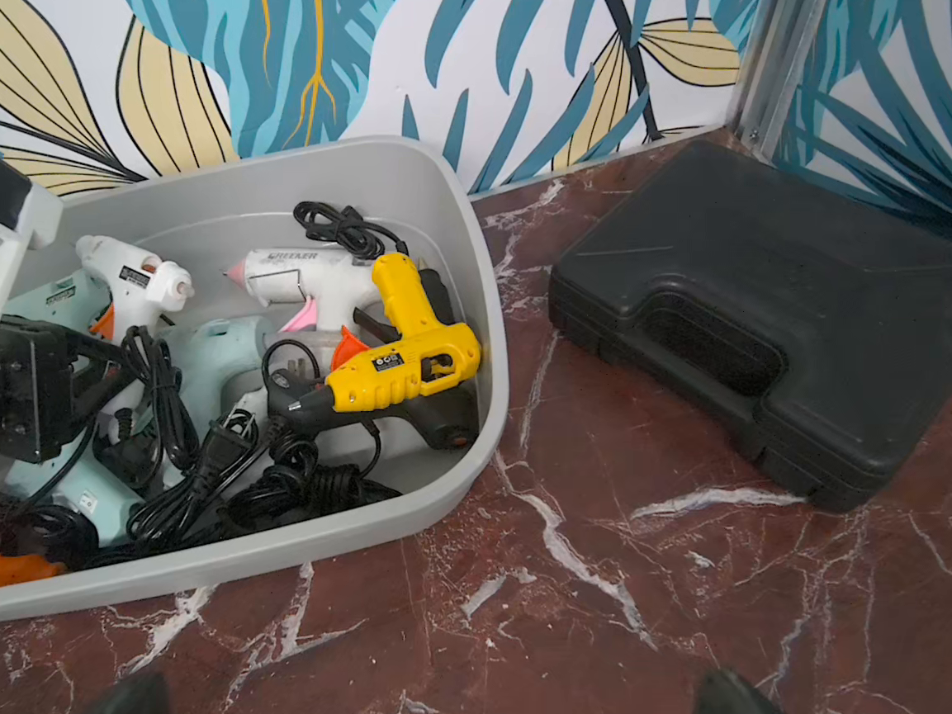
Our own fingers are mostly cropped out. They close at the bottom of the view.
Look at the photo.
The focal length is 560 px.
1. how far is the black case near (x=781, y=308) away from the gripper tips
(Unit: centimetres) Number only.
35.4
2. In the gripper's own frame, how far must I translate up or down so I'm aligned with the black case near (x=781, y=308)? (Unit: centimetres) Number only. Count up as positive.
-2.9
